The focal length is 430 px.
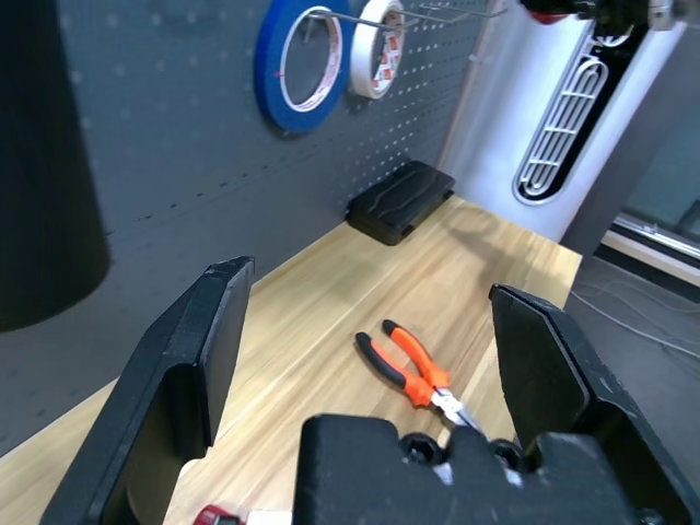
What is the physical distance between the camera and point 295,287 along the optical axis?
47.1 centimetres

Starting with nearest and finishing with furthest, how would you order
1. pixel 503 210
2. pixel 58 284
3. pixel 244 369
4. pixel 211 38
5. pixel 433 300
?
pixel 58 284, pixel 211 38, pixel 244 369, pixel 433 300, pixel 503 210

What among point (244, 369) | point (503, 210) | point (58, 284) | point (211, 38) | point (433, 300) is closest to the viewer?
point (58, 284)

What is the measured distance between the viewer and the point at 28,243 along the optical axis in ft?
0.459

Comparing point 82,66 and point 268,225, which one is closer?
point 82,66

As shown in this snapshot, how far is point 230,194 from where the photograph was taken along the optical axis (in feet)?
1.183

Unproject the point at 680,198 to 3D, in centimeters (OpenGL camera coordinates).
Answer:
(138.2, 26.4, -174.7)

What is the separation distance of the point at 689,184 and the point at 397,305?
1848 millimetres

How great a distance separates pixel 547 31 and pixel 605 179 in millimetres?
907

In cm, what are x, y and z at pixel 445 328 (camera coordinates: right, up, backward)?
(10.7, -6.9, -45.5)

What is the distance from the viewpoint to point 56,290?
0.156 m

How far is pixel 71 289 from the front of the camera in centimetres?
16.1

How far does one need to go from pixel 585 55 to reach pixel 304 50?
653 mm

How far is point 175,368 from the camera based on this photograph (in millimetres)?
76

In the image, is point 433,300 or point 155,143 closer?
point 155,143

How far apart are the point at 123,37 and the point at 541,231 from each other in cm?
96.4

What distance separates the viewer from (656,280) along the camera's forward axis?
1726mm

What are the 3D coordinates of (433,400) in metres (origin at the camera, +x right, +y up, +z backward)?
(0.078, -0.120, -0.375)

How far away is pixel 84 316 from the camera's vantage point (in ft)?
0.969

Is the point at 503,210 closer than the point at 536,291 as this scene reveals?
No

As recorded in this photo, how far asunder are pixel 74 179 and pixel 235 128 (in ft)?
0.655

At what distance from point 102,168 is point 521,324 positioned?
251mm

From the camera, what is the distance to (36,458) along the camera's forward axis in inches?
11.73
